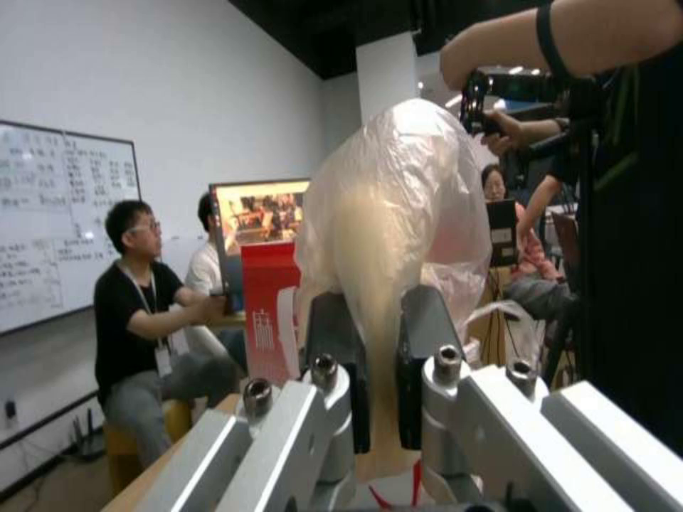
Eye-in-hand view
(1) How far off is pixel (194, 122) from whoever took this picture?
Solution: Pixel (194, 122) sits about 3.54 meters away.
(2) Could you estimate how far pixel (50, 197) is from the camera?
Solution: Its depth is about 2.20 meters.
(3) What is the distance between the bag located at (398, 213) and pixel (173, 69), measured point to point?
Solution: Estimated: 3.84 meters.
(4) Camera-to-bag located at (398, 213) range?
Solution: The depth is 0.11 meters.
